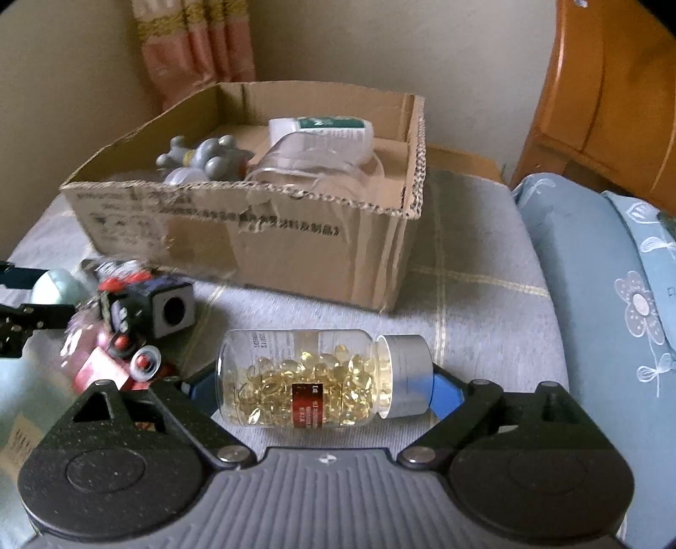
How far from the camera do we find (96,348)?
0.142 meters

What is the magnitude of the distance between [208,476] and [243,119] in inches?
15.88

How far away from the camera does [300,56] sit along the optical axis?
0.697 meters

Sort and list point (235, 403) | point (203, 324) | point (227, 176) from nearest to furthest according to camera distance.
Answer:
point (235, 403) < point (203, 324) < point (227, 176)

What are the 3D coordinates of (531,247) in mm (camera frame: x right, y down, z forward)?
(189, -40, 247)

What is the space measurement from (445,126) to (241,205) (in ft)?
2.658

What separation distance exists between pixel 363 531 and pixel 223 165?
240 mm

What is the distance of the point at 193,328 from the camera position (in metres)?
0.186

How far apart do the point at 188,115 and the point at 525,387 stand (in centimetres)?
40.1

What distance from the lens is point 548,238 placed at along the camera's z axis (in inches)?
17.17

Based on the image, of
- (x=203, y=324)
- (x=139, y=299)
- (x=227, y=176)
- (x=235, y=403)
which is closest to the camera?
(x=235, y=403)

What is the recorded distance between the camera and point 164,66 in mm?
485

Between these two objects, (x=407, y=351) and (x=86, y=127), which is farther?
(x=86, y=127)

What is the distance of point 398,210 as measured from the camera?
137mm

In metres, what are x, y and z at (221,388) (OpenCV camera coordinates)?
(-0.040, 0.037, 0.110)

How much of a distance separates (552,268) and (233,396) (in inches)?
19.31

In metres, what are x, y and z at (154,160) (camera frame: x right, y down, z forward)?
(-0.174, -0.130, 0.262)

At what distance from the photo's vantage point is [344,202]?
137 millimetres

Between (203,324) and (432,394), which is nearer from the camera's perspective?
(432,394)

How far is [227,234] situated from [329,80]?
79.7 cm

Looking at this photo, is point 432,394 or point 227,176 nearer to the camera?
point 432,394

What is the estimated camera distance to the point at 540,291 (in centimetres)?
21.3

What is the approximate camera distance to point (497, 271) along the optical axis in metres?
0.223
